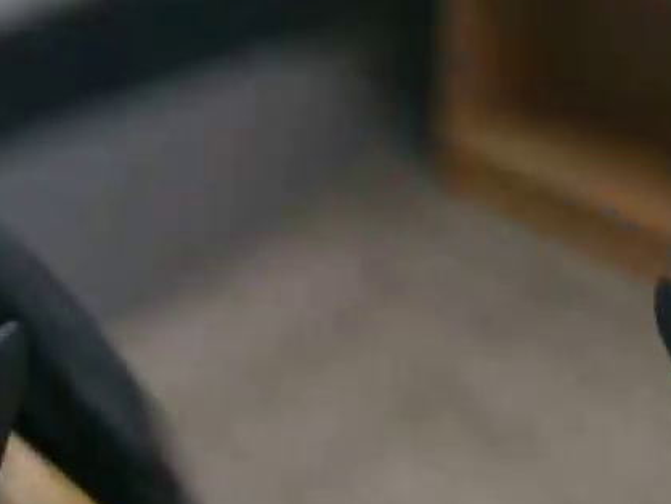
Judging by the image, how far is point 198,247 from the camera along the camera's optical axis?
37.31 inches

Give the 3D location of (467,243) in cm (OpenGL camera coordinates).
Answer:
(16.8, 0.9, -103.2)

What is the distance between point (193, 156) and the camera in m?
0.912

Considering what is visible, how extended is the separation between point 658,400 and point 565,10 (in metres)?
0.581

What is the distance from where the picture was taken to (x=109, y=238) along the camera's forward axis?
0.845 metres

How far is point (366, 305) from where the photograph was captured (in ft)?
3.028

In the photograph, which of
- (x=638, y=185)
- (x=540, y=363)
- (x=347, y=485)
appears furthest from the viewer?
(x=638, y=185)

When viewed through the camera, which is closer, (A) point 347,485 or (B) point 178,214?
(A) point 347,485

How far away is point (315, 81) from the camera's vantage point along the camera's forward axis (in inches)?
41.38

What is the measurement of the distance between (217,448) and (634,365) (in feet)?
1.437

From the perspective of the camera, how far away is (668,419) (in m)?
0.781

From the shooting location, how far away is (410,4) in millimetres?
1171

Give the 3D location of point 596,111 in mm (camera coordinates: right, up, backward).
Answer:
(379, 155, -1182)

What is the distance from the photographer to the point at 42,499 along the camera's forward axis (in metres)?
0.198

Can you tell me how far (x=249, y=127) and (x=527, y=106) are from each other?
45.1 cm

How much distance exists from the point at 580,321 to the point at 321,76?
405 mm

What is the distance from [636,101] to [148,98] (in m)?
0.747

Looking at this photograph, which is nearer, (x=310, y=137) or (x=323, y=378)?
(x=323, y=378)

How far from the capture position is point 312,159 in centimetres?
107.9

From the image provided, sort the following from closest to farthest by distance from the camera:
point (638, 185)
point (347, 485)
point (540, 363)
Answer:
1. point (347, 485)
2. point (540, 363)
3. point (638, 185)

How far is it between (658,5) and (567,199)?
31.1cm

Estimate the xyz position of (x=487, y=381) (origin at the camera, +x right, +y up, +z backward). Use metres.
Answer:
(0.153, -0.099, -0.824)
